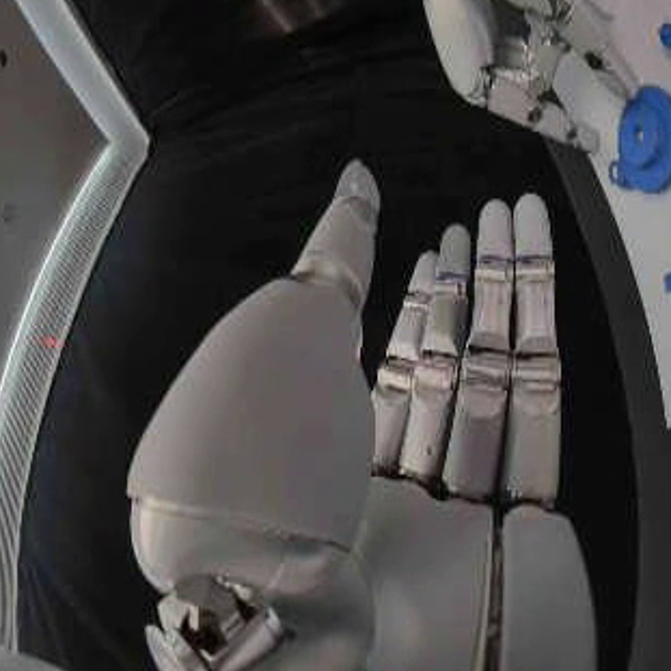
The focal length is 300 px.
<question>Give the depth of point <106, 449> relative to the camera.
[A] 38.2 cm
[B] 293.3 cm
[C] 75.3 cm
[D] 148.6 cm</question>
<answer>C</answer>
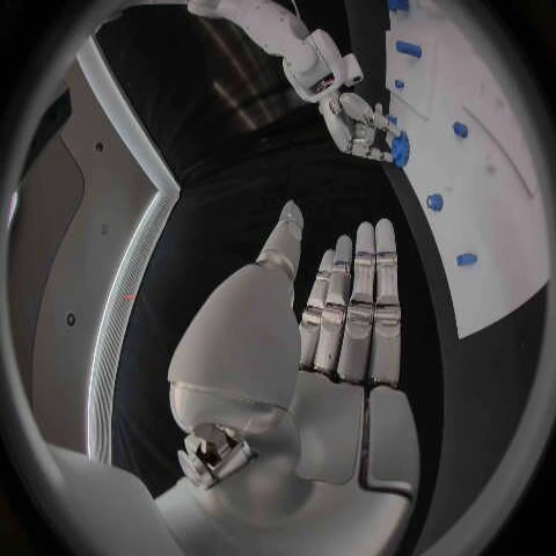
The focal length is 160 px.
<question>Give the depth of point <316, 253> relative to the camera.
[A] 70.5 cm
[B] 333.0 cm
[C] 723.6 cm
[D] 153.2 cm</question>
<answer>A</answer>
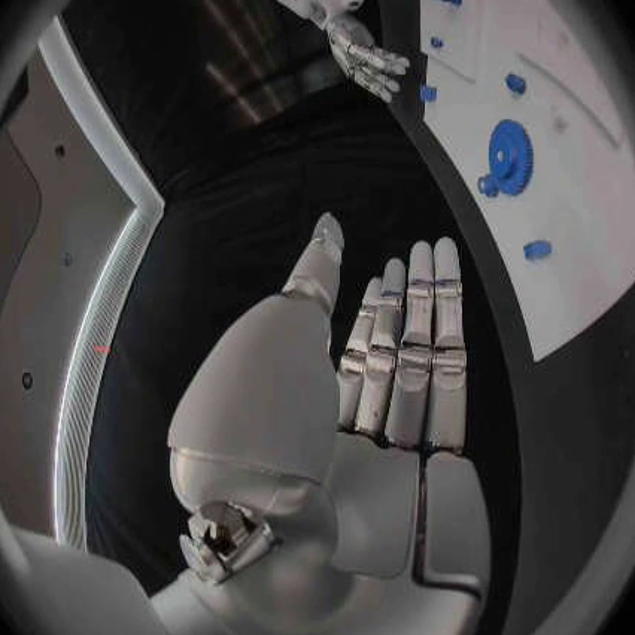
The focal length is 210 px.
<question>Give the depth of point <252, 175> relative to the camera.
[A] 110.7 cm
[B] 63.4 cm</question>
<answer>A</answer>
